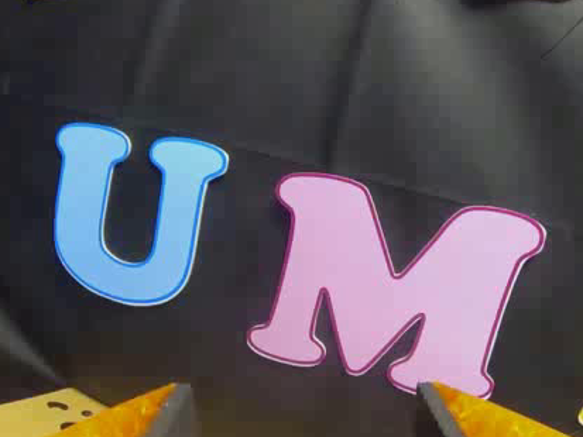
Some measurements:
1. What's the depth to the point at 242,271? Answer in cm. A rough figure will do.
62
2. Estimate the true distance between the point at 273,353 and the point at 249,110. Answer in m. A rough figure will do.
0.39
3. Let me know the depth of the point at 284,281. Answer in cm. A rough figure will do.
60
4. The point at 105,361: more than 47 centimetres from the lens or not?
yes
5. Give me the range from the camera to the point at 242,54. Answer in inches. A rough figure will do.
24
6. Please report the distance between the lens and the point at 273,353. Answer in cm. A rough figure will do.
62
